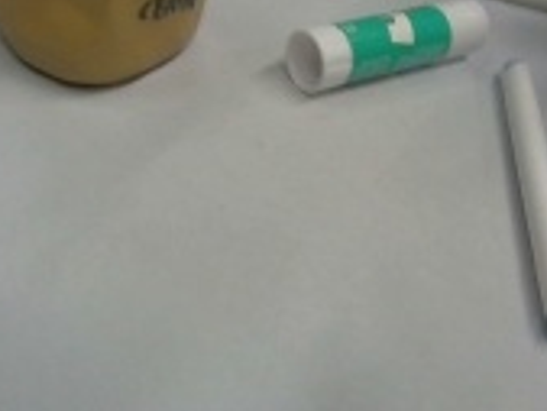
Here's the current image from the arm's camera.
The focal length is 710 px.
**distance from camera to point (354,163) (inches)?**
10.2 inches

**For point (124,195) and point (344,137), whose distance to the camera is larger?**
Point (344,137)

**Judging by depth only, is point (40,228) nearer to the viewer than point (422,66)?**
Yes

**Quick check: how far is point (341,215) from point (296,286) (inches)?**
1.4 inches

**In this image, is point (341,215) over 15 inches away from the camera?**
No

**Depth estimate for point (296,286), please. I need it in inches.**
8.4 inches

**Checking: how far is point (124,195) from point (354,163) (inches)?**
3.4 inches

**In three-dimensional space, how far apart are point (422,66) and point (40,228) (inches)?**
7.2 inches

